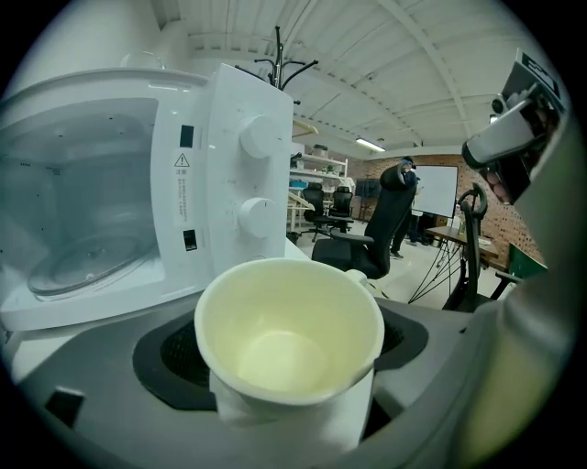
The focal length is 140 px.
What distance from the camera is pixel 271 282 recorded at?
0.105 m

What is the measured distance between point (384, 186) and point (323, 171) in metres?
3.171

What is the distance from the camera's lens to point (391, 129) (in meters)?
2.836

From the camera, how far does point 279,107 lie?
0.123 m

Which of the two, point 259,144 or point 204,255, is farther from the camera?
point 204,255

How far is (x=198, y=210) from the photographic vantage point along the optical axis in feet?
0.400

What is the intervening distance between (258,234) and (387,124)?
14.921ft

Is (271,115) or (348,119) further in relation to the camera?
(348,119)

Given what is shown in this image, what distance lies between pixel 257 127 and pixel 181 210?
0.338 feet

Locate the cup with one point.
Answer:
(289,334)

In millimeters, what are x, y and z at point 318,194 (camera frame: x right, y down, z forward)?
(600, -786, 2895)

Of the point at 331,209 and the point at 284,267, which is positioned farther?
the point at 331,209

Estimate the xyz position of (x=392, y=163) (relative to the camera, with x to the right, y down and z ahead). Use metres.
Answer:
(3.494, -2.338, 3.877)

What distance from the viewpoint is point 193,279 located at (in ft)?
0.436

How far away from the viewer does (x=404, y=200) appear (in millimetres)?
679

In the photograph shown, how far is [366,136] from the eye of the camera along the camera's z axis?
12.243 ft

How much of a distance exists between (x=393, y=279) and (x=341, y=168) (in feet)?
11.706

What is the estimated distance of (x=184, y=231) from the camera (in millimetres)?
118
